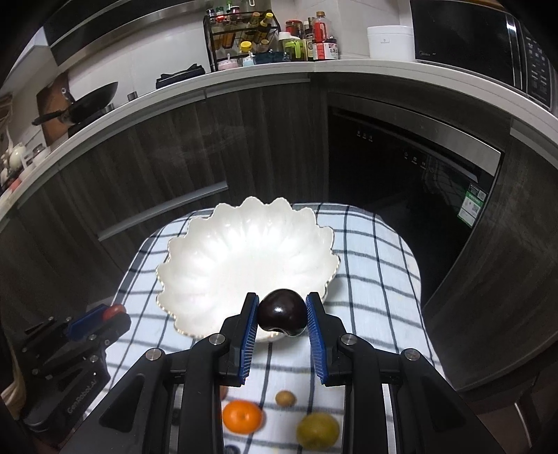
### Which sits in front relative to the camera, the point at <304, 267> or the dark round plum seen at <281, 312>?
the dark round plum seen at <281, 312>

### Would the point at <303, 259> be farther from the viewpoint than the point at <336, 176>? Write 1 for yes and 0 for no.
0

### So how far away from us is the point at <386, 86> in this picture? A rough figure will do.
approximately 15 in

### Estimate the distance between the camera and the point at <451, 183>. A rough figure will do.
approximately 13 in

